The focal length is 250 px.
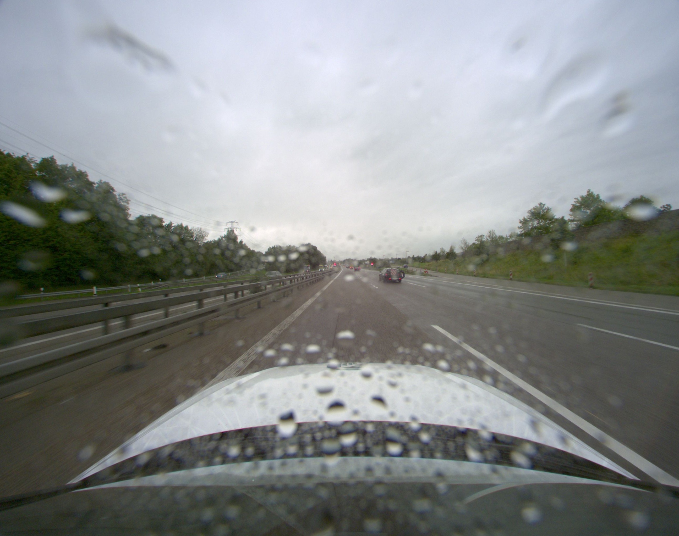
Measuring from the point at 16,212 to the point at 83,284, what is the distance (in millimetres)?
11862

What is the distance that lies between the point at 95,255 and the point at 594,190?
72.1 metres

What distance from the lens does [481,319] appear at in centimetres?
719

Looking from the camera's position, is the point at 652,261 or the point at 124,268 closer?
the point at 652,261

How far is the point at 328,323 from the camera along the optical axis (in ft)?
22.8

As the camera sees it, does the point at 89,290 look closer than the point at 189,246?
Yes

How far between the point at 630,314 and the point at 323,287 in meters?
15.9

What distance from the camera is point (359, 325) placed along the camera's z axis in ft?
21.9

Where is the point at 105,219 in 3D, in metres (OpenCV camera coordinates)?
(-33.45, -6.55, 35.55)

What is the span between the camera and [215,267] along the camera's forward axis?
78.1 m

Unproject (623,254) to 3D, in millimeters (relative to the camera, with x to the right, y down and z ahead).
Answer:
(23934, -1043, 21785)

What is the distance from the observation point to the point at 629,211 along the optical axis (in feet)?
145

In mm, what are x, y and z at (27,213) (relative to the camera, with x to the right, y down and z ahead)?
(-37047, -6098, 29741)

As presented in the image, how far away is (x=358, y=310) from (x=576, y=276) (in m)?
24.8

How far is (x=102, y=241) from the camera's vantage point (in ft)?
122

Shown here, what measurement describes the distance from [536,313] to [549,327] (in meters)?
1.96

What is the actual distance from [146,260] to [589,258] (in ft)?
210

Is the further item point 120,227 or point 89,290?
point 120,227

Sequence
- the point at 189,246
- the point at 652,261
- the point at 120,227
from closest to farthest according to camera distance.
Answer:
the point at 652,261, the point at 120,227, the point at 189,246

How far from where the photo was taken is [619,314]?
7.71 meters

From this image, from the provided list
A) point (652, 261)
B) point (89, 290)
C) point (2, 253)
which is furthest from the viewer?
point (89, 290)

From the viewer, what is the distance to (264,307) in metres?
10.0

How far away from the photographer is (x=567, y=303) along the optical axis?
392 inches
